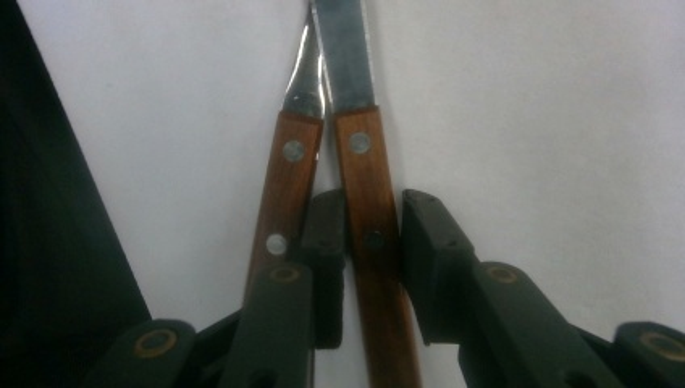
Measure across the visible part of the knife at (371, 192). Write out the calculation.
True size ≈ 1.1 cm
Endpoints: (346, 196), (391, 189)
Apparent size = √((391 - 346)² + (196 - 189)²) = 46 px
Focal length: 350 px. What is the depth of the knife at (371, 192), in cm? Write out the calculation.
Depth = focal length × true size / apparent size = 350 × 1.1 / 46 = 8.4 cm
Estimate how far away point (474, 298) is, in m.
0.06
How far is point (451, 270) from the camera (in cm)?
6.8
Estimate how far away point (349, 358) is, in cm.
11.6
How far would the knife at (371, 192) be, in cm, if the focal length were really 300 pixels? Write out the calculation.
Depth = focal length × true size / apparent size = 300 × 1.1 / 46 = 7.2 cm
